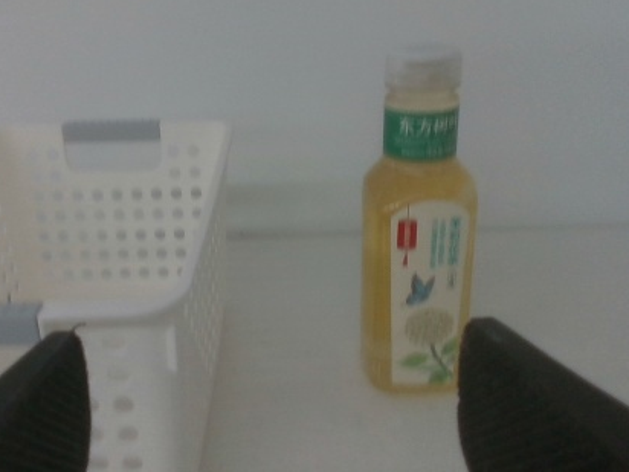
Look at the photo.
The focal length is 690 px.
In this image, how far are the gripper's fingertips from the tea bottle?
Answer:
Estimated at 27 centimetres.
In this image, how far are the gripper's fingertips from the dustbin?
Answer:
Estimated at 45 centimetres.
